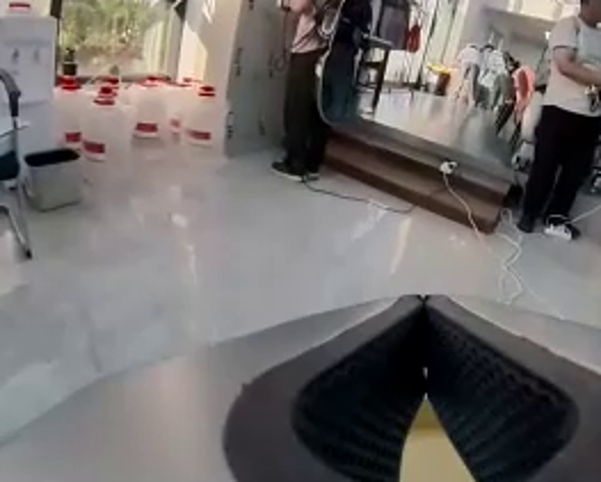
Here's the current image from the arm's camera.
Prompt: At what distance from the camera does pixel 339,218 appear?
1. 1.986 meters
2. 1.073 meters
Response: 1. 1.986 meters

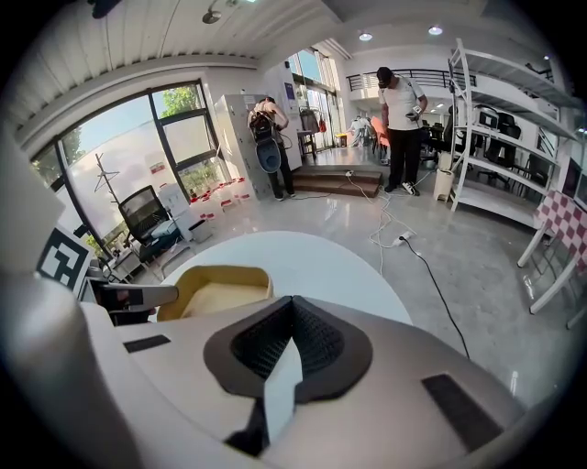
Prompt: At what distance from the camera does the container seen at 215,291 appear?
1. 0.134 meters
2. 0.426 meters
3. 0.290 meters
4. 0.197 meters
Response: 4. 0.197 meters

